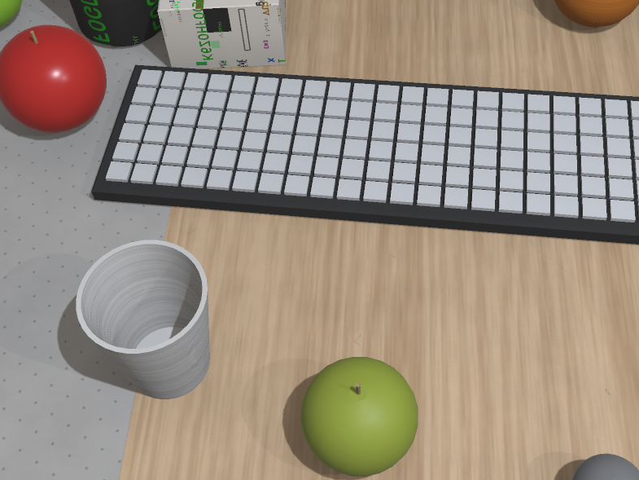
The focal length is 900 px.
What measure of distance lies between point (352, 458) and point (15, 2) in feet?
1.624

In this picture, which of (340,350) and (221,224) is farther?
(221,224)

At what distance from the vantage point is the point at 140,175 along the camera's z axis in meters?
0.662

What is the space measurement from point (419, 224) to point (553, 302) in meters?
0.107

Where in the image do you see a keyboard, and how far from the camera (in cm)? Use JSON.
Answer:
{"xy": [380, 152], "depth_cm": 66.3}

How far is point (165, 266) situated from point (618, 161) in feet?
1.082

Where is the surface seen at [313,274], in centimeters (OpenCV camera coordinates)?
(-0.4, 2.4, 62.7)

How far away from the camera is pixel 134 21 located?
74.0 cm

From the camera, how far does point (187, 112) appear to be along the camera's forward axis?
69.5 centimetres

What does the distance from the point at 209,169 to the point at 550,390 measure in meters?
0.287

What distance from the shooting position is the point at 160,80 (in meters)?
0.721

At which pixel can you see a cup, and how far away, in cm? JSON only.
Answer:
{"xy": [149, 314], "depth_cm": 59.0}

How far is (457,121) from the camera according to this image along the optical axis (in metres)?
0.677

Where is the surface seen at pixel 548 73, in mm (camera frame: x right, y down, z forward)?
(183, -133, 723)

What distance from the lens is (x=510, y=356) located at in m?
0.584

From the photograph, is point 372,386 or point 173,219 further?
point 173,219

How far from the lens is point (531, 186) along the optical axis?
0.639m

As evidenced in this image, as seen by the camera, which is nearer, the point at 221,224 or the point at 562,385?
the point at 562,385

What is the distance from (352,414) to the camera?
0.500 meters
